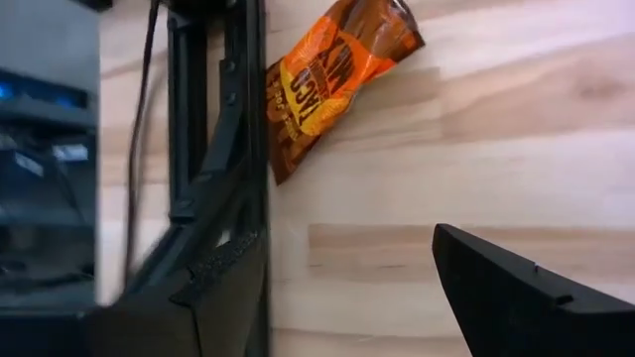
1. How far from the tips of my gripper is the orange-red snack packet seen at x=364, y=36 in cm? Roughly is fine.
11 cm
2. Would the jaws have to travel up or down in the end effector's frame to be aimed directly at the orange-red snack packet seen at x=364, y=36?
up
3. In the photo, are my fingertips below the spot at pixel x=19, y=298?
no
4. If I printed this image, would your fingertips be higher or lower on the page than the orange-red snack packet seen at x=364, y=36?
lower
